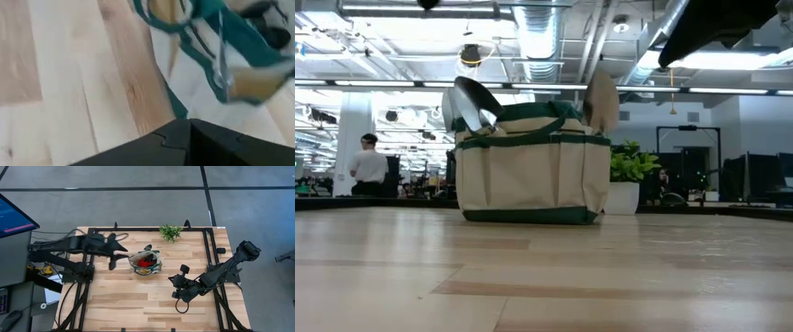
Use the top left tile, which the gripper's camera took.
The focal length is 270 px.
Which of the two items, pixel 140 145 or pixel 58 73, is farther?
pixel 58 73

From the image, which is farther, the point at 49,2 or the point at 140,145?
the point at 49,2

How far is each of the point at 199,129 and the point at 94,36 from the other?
0.925 ft

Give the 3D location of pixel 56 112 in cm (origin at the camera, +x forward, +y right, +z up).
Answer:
(28.2, -9.4, -3.1)

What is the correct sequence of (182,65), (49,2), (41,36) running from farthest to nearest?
(49,2)
(41,36)
(182,65)

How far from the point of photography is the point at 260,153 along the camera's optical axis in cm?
6.2

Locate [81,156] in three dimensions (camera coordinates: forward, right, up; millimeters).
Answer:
(264, -64, -71)

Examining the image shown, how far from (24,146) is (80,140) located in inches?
2.00

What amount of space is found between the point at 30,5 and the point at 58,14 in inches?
1.42

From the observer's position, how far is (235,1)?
32.8cm

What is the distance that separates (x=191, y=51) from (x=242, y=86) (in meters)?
0.05

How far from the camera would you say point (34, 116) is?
0.28 m

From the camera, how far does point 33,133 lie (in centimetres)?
26.6

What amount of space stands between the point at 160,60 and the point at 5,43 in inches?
7.04

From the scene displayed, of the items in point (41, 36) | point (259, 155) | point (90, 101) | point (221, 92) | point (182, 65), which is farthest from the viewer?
point (41, 36)

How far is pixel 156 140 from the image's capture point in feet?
0.24

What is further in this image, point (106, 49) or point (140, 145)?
point (106, 49)

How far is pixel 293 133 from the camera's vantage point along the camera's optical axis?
32.9cm

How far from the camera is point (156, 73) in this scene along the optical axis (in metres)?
0.34

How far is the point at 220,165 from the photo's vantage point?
0.07m

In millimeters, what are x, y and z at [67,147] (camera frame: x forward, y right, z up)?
(265, -77, -63)

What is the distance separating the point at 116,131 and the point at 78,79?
76mm

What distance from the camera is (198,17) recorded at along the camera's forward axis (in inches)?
8.40
